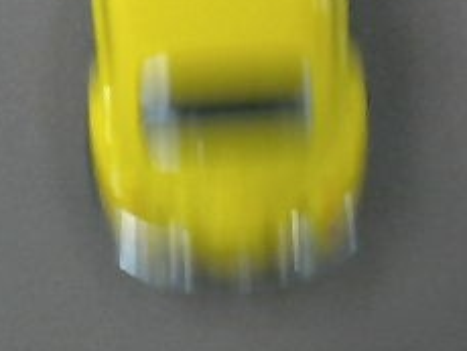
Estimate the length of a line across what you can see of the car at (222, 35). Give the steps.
True size ≈ 4.2 cm
Endpoints: (94, 43), (347, 29)
Size in pixels = sqrt((347 - 94)^2 + (43 - 29)^2) = 253 px
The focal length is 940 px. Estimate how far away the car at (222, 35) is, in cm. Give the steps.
Distance from the camera = focal length * true size / size in pixels = 940 * 4.2 / 253 = 15.6 cm
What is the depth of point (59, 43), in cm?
18.4
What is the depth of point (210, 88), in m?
0.149
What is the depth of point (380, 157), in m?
0.177
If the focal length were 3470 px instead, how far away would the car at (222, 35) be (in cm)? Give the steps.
Distance from the camera = focal length * true size / size in pixels = 3470 * 4.2 / 253 = 57.6 cm
